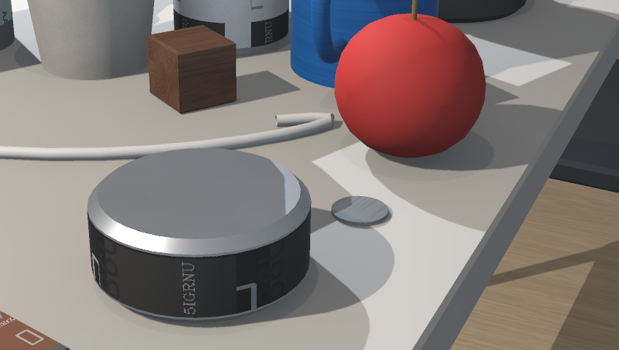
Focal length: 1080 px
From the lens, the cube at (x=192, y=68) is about 563 mm away.
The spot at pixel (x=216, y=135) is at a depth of 546 mm.
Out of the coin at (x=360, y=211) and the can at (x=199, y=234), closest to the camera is the can.
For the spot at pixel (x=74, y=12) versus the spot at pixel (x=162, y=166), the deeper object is the spot at pixel (x=74, y=12).
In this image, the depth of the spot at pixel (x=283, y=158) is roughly 523 mm.
